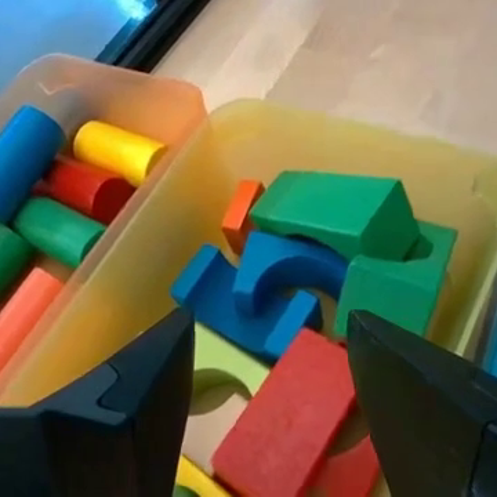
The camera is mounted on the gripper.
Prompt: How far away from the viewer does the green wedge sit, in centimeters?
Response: 17.2

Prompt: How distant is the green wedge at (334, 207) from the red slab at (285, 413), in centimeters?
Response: 7.8

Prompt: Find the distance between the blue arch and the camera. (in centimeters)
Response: 18.4

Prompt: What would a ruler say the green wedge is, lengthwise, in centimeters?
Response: 6.8

